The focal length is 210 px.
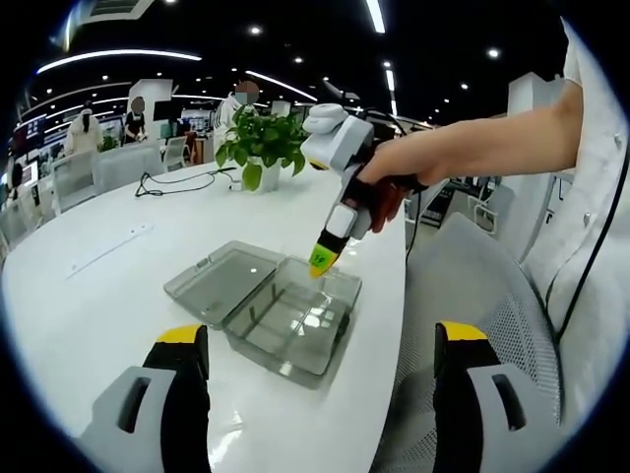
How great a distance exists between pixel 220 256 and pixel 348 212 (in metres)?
0.23

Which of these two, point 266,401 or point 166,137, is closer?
point 266,401

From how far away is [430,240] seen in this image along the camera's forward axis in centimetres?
38.8

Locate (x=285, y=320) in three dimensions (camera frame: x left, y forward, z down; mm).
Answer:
(44, 252, 111)

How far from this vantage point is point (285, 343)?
0.22 metres

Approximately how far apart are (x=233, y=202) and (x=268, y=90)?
5627 mm

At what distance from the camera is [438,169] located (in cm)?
17.4

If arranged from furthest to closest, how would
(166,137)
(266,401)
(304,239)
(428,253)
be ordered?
(166,137), (304,239), (428,253), (266,401)

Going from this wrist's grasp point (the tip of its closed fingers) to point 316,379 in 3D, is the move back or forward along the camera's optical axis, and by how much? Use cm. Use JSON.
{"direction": "forward", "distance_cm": 6.8}

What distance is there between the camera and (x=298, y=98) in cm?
480.5

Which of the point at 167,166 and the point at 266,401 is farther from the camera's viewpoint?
the point at 167,166

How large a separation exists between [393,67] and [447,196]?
295.0 centimetres

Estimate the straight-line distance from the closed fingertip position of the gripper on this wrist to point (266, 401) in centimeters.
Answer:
12.5

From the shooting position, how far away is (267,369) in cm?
18.6

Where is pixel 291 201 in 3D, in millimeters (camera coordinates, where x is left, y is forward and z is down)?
(88, 657, -109)

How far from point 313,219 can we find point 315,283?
27.5 cm

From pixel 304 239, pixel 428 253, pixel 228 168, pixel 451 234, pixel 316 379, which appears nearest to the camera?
pixel 316 379

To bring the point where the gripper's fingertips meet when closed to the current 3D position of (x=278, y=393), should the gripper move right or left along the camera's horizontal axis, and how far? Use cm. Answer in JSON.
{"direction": "left", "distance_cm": 4.5}

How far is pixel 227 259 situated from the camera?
1.029 ft

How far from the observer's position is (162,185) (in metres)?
0.67

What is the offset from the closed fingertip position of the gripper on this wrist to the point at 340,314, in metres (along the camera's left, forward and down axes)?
(-0.025, 0.159, 0.053)

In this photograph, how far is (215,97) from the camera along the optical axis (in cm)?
398.7

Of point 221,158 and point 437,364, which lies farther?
point 221,158

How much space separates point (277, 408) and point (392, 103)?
616.1cm

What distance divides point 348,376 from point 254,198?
582 millimetres

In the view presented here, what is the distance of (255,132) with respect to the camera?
1.992ft

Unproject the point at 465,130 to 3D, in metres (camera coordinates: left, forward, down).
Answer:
(-0.136, 0.140, -0.098)
